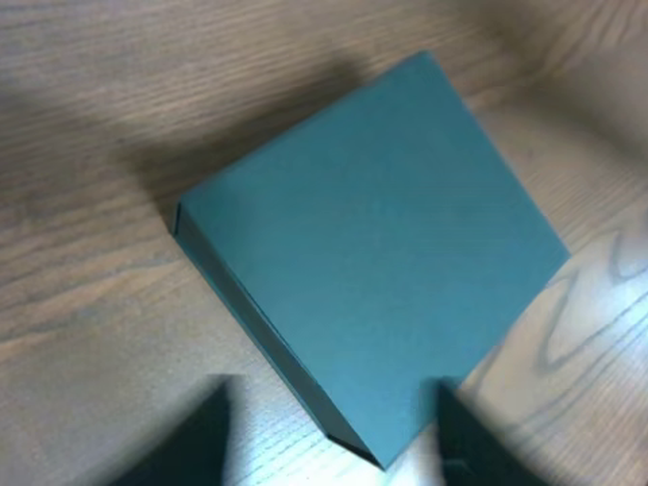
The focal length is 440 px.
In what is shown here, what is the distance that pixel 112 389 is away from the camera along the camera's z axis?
0.268 meters

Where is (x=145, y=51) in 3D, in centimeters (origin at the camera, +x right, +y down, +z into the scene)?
(-13.0, -13.9, 32.0)

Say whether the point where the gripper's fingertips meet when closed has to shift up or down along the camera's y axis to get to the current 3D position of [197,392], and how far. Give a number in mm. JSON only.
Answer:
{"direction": "down", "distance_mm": 62}

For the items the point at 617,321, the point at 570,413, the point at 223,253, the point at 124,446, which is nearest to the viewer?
the point at 223,253

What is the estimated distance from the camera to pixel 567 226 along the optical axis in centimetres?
42.9

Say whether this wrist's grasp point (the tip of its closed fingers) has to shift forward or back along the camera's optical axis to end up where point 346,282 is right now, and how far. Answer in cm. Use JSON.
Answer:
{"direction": "forward", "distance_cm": 15.0}

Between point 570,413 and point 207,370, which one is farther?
point 570,413

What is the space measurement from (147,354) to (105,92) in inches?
7.10

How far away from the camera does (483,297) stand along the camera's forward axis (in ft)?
0.902

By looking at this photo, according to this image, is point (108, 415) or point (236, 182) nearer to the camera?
point (236, 182)

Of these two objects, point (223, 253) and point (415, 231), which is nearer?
point (223, 253)

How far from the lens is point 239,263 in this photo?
227 mm

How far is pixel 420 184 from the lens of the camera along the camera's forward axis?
0.277m

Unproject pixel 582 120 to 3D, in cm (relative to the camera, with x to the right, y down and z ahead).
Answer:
(28.5, -13.4, 47.2)

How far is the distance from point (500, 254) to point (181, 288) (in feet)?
0.698

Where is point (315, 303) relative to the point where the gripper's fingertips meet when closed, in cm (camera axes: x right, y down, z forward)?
(-0.6, -0.2, 14.1)

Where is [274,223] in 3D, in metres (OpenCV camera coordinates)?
(-0.026, -0.011, 0.238)

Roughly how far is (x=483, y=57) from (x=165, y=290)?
37.7 cm

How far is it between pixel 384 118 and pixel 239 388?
20.0 cm

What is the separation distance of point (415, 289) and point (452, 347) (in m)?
0.042

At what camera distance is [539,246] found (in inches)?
11.84

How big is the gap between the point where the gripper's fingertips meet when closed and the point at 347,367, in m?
0.144

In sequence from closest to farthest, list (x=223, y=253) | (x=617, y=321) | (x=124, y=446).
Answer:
(x=223, y=253)
(x=124, y=446)
(x=617, y=321)

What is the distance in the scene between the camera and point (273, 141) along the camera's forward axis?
0.250m

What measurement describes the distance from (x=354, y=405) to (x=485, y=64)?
369 millimetres

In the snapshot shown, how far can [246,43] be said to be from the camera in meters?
0.350

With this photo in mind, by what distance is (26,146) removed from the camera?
0.281 metres
